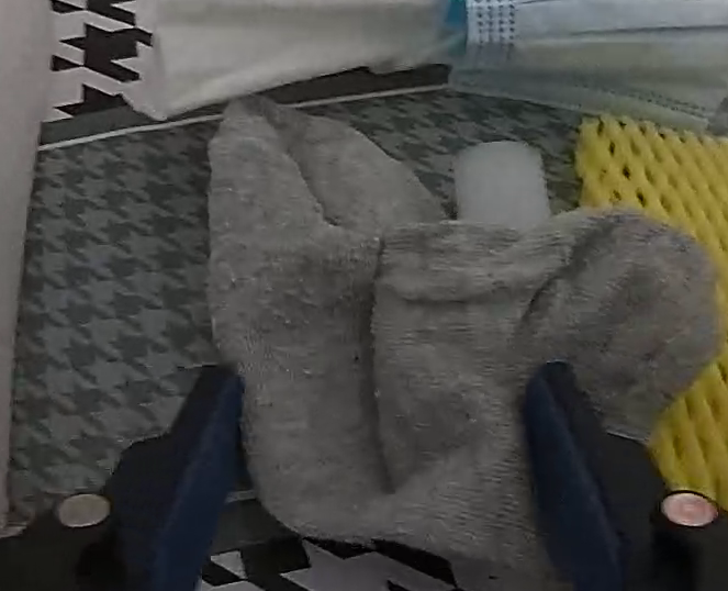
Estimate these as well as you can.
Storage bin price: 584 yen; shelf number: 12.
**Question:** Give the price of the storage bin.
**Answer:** The storage bin costs 584 yen.

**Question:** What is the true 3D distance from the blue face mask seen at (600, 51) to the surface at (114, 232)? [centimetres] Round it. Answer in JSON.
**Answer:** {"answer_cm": 13}

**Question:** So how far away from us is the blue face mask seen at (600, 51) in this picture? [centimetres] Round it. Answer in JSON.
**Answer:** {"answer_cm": 16}

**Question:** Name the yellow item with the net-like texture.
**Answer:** Foam fruit netting

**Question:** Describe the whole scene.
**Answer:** A gripper with dark blue pads reaches toward a crumpled grey fabric item that looks like a sock, lying on a houndstooth-patterned surface. Around it are a yellow foam net, a small whitish translucent object, a pale blue pleated face mask and some white material.

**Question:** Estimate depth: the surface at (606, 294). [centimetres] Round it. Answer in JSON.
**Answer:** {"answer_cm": 12}

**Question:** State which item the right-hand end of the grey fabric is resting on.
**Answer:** The right-hand end of the grey fabric is resting on the yellow netting.

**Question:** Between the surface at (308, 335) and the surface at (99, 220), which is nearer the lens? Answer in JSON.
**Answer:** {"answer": "surface at (308, 335)"}

